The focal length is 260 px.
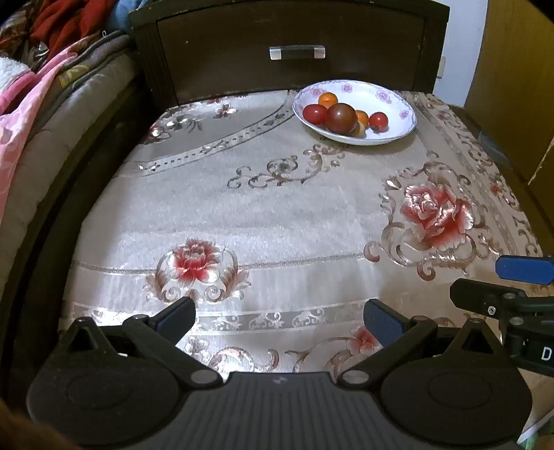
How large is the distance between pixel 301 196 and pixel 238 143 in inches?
5.22

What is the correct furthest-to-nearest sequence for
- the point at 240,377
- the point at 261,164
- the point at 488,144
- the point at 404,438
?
the point at 488,144
the point at 261,164
the point at 240,377
the point at 404,438

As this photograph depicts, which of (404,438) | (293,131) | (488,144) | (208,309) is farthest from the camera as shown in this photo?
(488,144)

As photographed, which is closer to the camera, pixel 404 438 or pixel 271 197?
pixel 404 438

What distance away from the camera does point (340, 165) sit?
0.300m

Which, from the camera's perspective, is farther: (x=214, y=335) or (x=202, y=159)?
(x=202, y=159)

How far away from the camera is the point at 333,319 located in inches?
7.94

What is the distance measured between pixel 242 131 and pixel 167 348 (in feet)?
1.117

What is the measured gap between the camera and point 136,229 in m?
0.260

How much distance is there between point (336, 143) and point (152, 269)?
0.273m

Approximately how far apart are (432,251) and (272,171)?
7.93 inches

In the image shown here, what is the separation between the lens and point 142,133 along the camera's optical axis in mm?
372

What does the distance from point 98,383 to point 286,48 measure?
0.444 meters

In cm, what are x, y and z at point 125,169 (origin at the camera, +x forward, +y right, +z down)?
(31.1, -21.9, -10.0)

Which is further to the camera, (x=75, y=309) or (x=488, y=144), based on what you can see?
(x=488, y=144)

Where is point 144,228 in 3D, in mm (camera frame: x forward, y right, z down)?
(262, -151, -13)

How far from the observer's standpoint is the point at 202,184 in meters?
0.296

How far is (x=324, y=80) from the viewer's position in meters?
0.384

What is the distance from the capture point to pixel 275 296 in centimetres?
21.7

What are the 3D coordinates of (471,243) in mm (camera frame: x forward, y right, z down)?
(221, 209, 4)

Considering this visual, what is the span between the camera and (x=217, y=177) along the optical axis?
0.301 m

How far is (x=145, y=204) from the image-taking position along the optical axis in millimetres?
281

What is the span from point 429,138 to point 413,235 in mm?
194
